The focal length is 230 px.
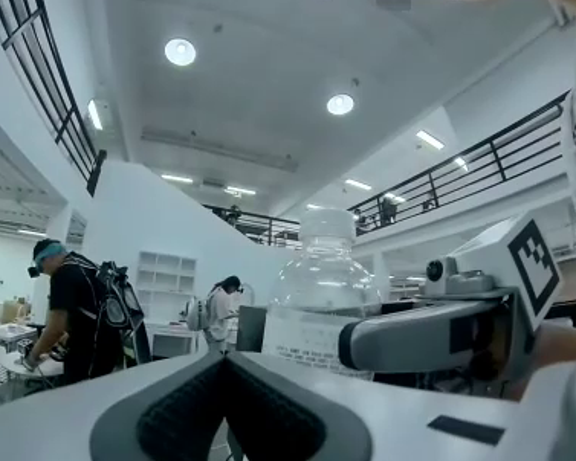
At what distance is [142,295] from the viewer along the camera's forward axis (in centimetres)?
323.3

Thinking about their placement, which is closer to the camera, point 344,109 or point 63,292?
point 63,292

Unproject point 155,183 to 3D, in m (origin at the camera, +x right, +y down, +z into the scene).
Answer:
(-2.499, -0.934, 3.906)

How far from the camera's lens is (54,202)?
91.69 inches

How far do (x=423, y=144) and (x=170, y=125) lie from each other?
7.238m

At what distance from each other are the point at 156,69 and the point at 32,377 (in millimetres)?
5855

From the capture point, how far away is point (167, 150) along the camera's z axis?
690.2 cm

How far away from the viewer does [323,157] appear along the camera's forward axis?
7.375m

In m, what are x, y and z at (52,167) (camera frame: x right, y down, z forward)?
(-2.715, -0.817, 1.802)

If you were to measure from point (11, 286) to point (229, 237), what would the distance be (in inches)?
245.79

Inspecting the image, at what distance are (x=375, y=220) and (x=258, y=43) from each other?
15.502ft

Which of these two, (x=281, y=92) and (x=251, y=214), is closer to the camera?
(x=281, y=92)

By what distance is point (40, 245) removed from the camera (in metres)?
0.871

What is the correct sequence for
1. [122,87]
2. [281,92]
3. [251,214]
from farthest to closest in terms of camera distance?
1. [251,214]
2. [281,92]
3. [122,87]

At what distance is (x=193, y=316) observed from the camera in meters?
2.573

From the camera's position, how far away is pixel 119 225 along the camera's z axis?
3.356m

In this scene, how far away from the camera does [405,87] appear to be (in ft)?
15.708

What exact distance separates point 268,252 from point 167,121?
15.665ft

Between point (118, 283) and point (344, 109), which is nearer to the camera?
point (118, 283)

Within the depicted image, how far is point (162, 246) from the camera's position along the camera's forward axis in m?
3.640

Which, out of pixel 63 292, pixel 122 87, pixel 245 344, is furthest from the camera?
pixel 122 87

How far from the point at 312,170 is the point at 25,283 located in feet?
31.118

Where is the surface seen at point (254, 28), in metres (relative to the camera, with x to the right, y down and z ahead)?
(-0.401, -3.861, 3.632)
